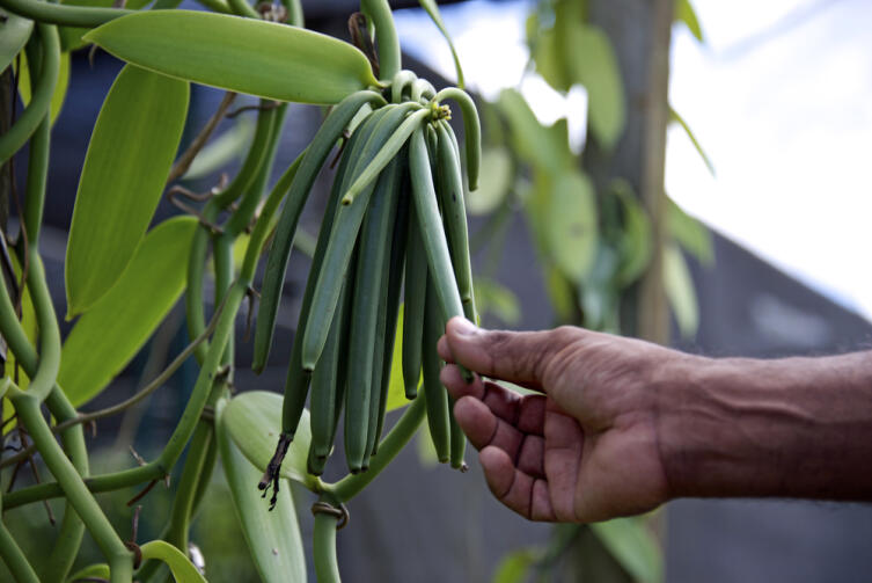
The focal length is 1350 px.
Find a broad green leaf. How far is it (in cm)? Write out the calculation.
Pixel: (237, 55)
Edge pixels: (87, 34), (374, 78)
Apparent size = √((374 − 87)² + (78 − 34)²) = 290 px
True size ≈ 13.5 cm
Distance from the camera = focal length × true size / apparent size = 1350 × 13.5 / 290 = 62.8 cm
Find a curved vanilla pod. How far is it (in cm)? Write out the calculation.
Pixel: (332, 205)
Edge pixels: (281, 430), (372, 113)
Apparent size = √((372 − 281)² + (430 − 113)²) = 330 px
True size ≈ 15.0 cm
Distance from the camera = focal length × true size / apparent size = 1350 × 15.0 / 330 = 61.4 cm
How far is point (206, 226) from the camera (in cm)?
80.2
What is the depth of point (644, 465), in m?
0.623
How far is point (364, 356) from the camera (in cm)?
59.4
